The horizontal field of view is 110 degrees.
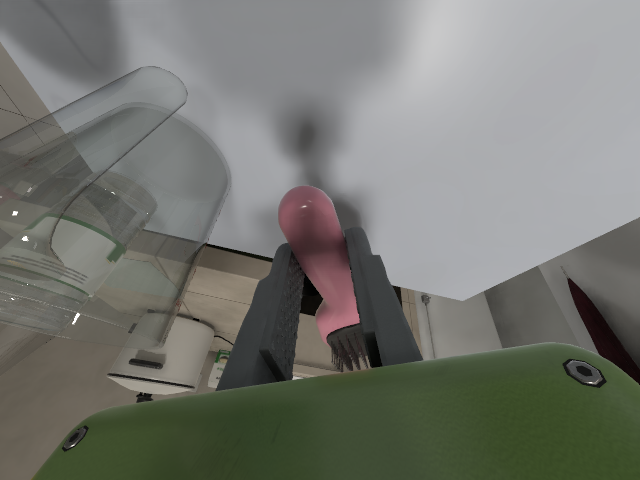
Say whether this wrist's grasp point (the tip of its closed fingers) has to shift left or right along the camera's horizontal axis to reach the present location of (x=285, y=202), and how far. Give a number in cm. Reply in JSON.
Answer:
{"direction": "left", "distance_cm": 1.7}

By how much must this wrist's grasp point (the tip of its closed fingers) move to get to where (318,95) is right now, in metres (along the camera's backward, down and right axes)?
(-0.003, -0.096, -0.003)

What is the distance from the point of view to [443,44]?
12.2 centimetres

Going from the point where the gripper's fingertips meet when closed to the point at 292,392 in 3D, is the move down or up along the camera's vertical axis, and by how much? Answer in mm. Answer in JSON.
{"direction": "down", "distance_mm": 29}

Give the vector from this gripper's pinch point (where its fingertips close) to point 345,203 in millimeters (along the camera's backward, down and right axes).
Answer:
(-77, -36, 23)

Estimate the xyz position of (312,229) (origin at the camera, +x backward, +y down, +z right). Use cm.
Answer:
(-10.1, -0.5, -0.3)

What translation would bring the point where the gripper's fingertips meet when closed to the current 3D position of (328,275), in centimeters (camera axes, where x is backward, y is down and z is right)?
(1.7, 2.0, 0.3)

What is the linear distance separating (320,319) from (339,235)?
0.095 meters

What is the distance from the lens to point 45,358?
111.1 cm

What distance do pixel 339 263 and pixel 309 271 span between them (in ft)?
0.057

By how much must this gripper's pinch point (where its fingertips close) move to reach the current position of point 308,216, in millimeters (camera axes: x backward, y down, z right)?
(50, -10, -7)

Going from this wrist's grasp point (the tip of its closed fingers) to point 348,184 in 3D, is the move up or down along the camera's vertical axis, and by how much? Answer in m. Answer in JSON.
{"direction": "up", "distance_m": 0.050}

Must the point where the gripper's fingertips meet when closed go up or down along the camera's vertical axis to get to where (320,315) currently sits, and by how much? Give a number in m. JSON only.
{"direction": "down", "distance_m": 0.059}

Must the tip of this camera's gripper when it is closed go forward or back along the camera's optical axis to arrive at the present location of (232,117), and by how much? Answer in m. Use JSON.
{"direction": "forward", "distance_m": 0.022}

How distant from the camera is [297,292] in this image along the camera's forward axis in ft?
0.367

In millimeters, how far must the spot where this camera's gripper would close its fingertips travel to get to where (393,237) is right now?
136

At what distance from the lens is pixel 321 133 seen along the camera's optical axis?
170 millimetres

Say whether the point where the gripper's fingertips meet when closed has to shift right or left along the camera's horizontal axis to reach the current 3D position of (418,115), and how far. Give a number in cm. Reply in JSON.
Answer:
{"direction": "right", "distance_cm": 6.4}

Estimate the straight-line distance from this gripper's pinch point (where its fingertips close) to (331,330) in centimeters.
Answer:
8.9

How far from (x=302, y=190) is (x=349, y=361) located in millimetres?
199
